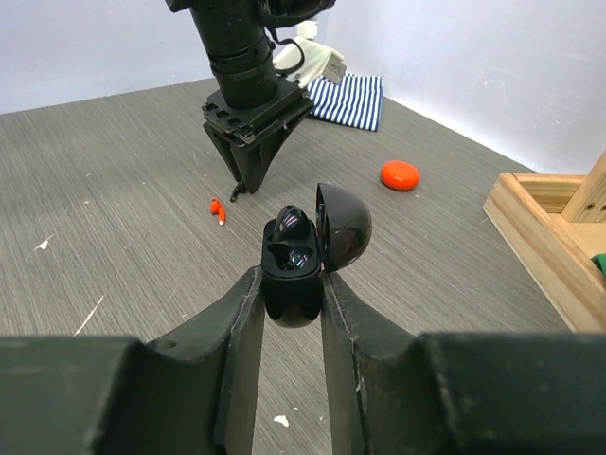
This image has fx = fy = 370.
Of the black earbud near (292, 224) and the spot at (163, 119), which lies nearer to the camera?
The black earbud near (292, 224)
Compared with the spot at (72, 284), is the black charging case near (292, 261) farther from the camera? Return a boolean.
False
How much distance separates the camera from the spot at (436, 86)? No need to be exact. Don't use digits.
Sixty-five centimetres
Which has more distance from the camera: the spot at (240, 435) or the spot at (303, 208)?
The spot at (303, 208)
